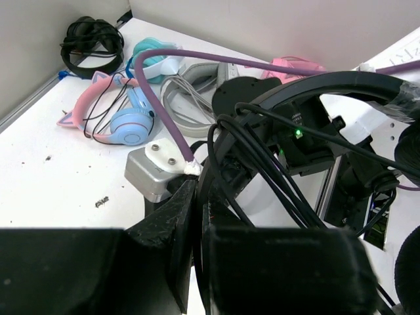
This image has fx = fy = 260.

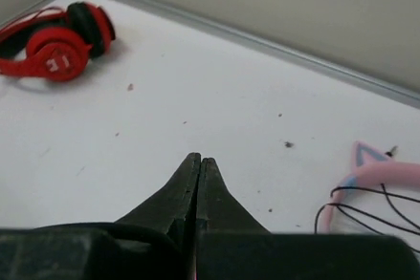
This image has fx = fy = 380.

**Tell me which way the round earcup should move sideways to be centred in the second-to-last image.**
right

